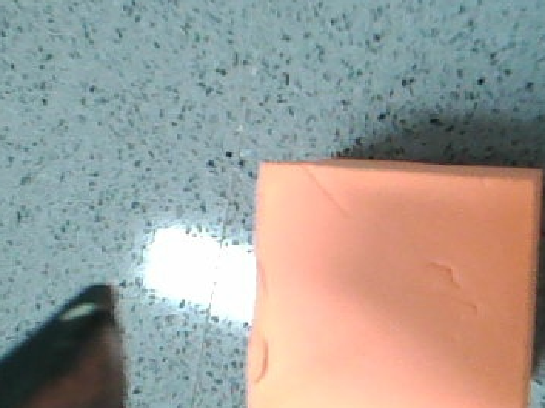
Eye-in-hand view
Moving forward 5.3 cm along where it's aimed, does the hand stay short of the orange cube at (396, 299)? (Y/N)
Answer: N
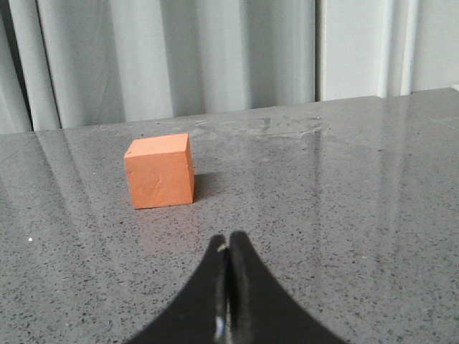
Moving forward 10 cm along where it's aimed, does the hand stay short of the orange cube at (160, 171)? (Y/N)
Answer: Y
